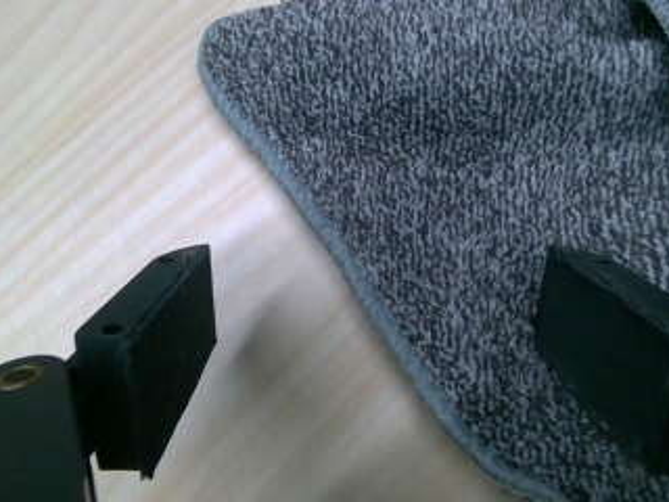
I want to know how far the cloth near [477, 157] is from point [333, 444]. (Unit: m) Roughly 0.07 metres.
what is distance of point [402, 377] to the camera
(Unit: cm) Roughly 10 centimetres.
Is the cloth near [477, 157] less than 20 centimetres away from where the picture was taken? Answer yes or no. Yes.
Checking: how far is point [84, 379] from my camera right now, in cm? Roughly 6 centimetres.
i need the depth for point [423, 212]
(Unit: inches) Roughly 4 inches.
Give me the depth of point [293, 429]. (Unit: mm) Roughly 107 millimetres.
